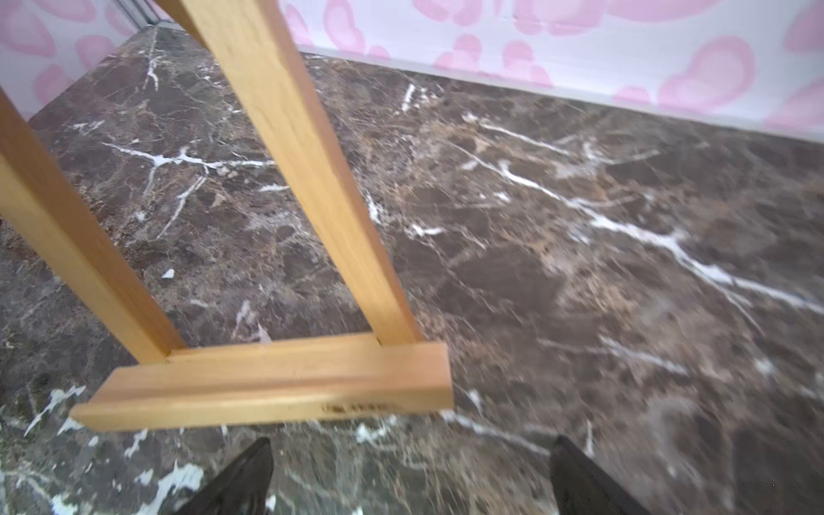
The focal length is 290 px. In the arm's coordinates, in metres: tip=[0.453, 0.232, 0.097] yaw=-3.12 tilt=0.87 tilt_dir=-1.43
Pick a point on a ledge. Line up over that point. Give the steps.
Ledge: at (275, 383)
Going straight down, the gripper lands at: (422, 413)
Gap right in the image ≈ -0.072 m
Gap up in the image ≈ 0.012 m
Image right, in the arm's axes = (cos(yaw), sin(yaw)) = (cos(-3.12), sin(-3.12)) = (-1.000, -0.022)
Image up, in the arm's axes = (-sin(yaw), cos(yaw)) = (0.022, -1.000)
Move = gap right × image right + gap up × image up = -0.072 × (-1.000, -0.022) + 0.012 × (0.022, -1.000) = (0.072, -0.010) m
New position = tip + move = (0.453, 0.232) + (0.072, -0.010) = (0.525, 0.222) m
Length of the move = √(0.072² + (-0.010)²) = 0.073 m
Lined up before moving (within 0.02 m)? 0.073 ≥ 0.02, so no
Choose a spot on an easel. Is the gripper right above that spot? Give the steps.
Easel: at (290, 179)
Going straight down, the gripper lands at: (422, 413)
Gap right in the image ≈ -0.037 m
Gap up in the image ≈ 0.069 m
Image right, in the arm's axes = (cos(yaw), sin(yaw)) = (cos(-3.12), sin(-3.12)) = (-1.000, -0.022)
Image up, in the arm's axes = (-sin(yaw), cos(yaw)) = (0.022, -1.000)
Move = gap right × image right + gap up × image up = -0.037 × (-1.000, -0.022) + 0.069 × (0.022, -1.000) = (0.039, -0.068) m
New position = tip + move = (0.453, 0.232) + (0.039, -0.068) = (0.492, 0.164) m
Length of the move = √(0.039² + (-0.068)²) = 0.078 m
Lined up (within 0.02 m)? 0.078 ≥ 0.02, so no
